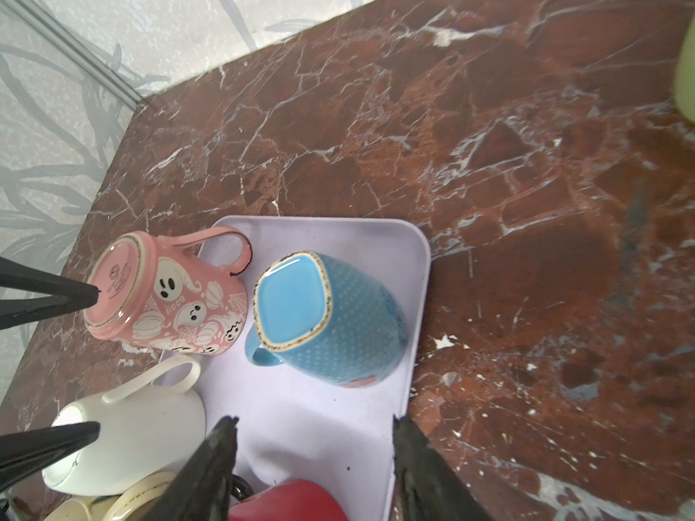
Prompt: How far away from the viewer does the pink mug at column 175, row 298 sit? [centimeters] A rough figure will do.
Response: 22 cm

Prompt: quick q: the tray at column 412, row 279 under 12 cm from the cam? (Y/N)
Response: N

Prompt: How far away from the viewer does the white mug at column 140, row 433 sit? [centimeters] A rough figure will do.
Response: 22 cm

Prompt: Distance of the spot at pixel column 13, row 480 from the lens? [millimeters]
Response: 106 mm

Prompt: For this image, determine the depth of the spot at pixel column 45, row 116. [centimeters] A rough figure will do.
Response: 54 cm

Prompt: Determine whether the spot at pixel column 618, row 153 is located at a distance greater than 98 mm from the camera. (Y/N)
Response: Y

